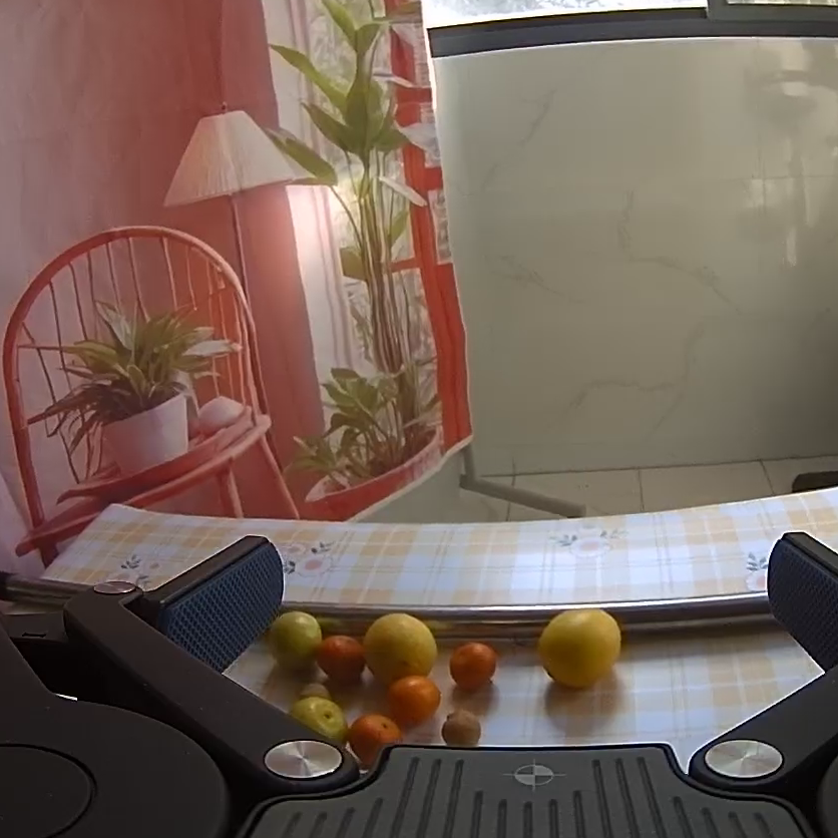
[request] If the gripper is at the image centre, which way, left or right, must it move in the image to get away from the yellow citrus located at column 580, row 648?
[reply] left
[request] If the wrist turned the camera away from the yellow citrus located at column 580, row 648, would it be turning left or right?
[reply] left
